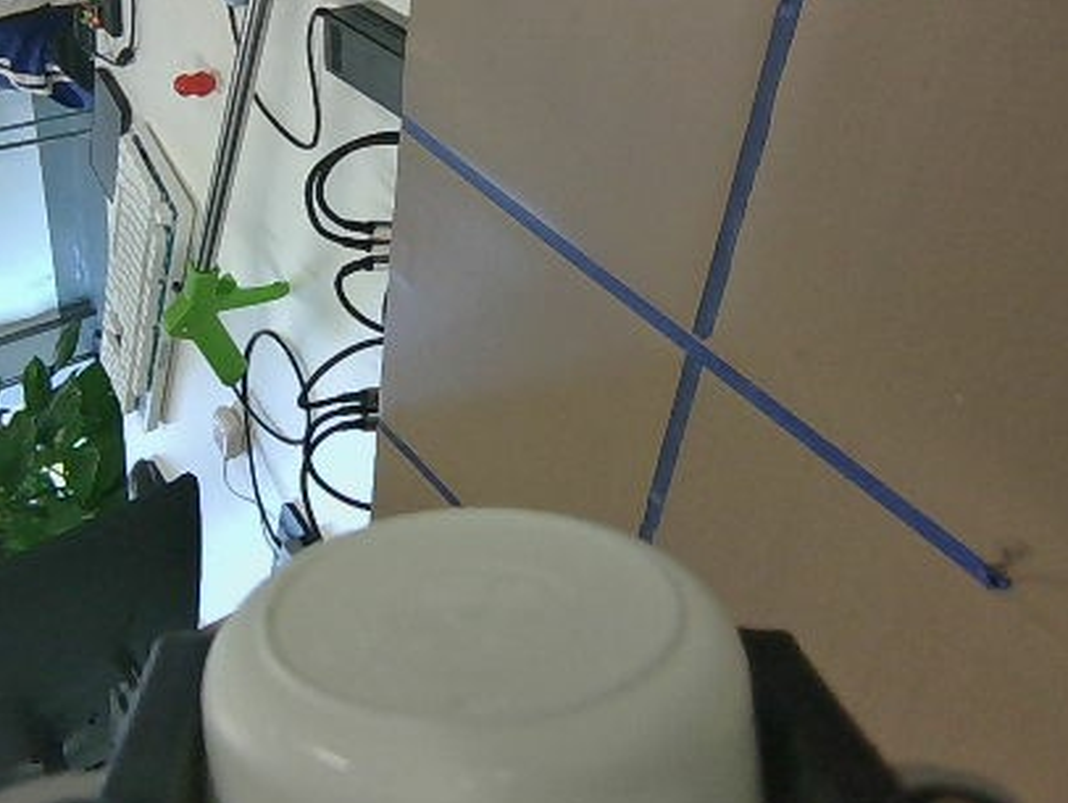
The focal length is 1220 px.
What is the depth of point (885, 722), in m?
0.53
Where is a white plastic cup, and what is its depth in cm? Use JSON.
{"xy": [466, 696], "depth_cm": 11.5}
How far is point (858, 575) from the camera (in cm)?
51.7
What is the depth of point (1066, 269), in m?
0.40
